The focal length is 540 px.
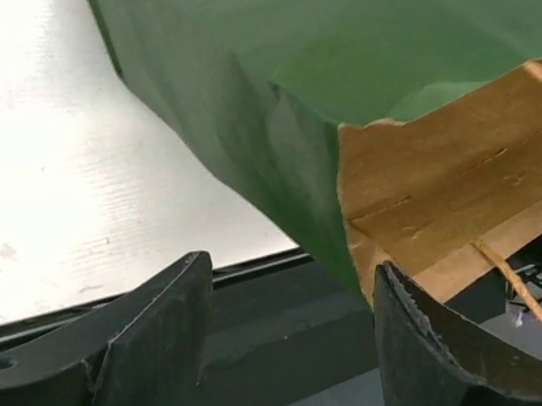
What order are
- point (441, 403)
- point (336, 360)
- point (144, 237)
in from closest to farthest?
point (441, 403) → point (144, 237) → point (336, 360)

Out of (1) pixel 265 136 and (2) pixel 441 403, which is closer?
(2) pixel 441 403

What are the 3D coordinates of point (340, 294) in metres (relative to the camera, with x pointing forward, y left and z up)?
(0.504, -0.066, -0.086)

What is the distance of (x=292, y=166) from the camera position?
0.17 meters

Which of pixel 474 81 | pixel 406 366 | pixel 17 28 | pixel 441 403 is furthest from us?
pixel 17 28

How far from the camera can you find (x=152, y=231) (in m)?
0.41

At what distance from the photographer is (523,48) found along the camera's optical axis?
160 millimetres

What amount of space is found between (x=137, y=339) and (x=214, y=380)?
389 mm

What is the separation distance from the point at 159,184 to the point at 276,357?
0.629 feet

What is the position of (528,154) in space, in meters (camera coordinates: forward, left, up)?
(0.285, -0.141, 0.027)

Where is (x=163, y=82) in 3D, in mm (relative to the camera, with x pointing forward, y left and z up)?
(266, 51, 58)

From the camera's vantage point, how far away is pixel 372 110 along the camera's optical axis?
143 mm

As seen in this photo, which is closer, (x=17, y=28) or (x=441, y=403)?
(x=441, y=403)

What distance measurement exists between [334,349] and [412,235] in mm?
292

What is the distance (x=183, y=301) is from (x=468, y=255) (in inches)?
6.18

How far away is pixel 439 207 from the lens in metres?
0.26

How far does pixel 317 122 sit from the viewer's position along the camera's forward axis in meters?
0.15

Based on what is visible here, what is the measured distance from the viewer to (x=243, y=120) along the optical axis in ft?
0.64

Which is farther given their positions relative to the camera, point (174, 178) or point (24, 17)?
point (174, 178)

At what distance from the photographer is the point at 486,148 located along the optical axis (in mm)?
287

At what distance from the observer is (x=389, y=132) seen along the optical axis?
0.28m

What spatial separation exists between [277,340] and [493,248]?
27.7cm

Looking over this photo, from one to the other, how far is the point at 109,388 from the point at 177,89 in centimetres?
18.9
